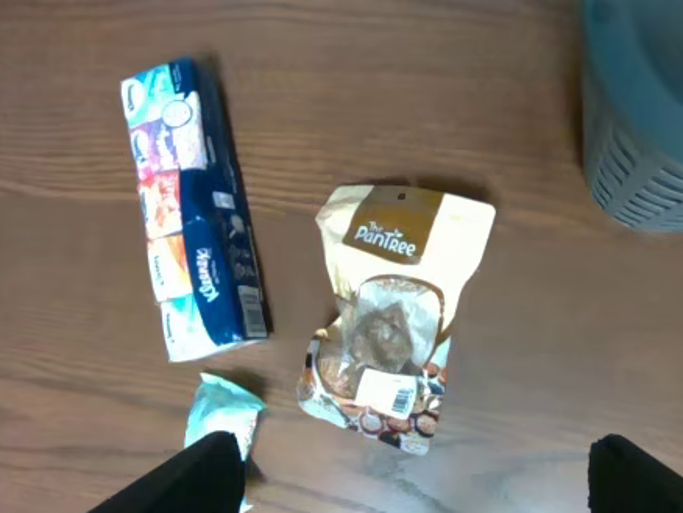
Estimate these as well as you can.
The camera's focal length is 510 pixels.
So in this shot, is the tan PanTree pouch right or left of the small teal packet?
=> Right
Is the tan PanTree pouch sitting left or right of the blue tissue pack in the photo?
=> Right
Vertically in the image, from the small teal packet to the blue tissue pack: up or down?
=> Up
